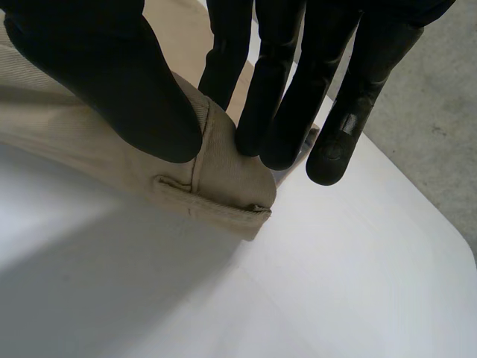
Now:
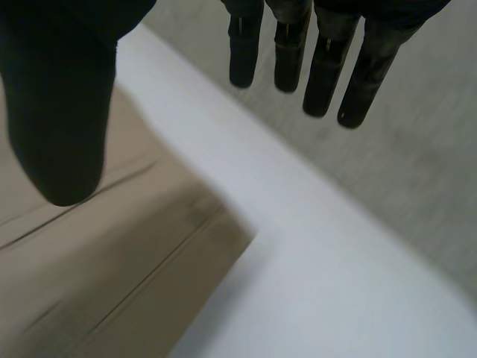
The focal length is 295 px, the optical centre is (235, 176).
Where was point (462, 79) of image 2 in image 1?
out of view
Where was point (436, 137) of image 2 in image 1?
[468, 83]
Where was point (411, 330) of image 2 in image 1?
[413, 250]
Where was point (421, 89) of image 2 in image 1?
[464, 31]
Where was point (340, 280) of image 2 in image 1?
[359, 204]
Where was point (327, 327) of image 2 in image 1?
[347, 237]
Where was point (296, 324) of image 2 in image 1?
[323, 230]
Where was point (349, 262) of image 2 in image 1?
[368, 192]
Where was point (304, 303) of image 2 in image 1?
[330, 217]
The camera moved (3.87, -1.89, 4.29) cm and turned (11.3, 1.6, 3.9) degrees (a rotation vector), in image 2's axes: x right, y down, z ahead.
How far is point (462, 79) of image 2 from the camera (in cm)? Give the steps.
In image 1: out of view, so can't triangulate
Depth by eye ~ 50.3 cm
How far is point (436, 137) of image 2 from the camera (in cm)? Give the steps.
In image 1: (468, 83)
Lens distortion: small
Corrected for the turn = (468, 83) rotated by (-11.3, -1.6, -3.9) degrees = (440, 131)
Disparity in y = 131 - 137 = -6 px, too small to triangulate
Depth by eye ~ 54.0 cm
